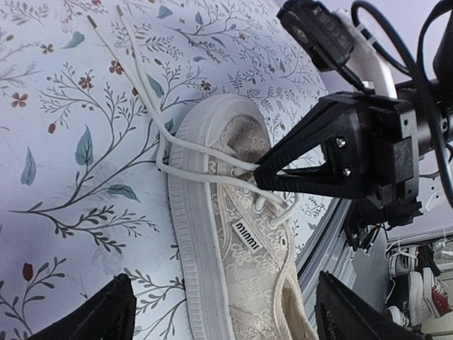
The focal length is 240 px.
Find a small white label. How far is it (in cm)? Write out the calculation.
Pixel: (243, 229)
Endpoints: (237, 221), (257, 250)
Span in pixels = √((257 − 237)² + (250 − 221)²) = 35 px
Real span ≈ 2.4 cm
Distance from the camera = focal length × real span / span in pixels = 240 × 2.4 / 35 = 16.5 cm
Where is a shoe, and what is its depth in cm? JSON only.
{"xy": [406, 297], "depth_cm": 49.4}
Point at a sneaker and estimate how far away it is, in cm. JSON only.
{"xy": [243, 290], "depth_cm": 14.8}
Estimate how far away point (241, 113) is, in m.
0.208
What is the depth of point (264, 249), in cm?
15.6
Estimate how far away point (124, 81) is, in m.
0.195
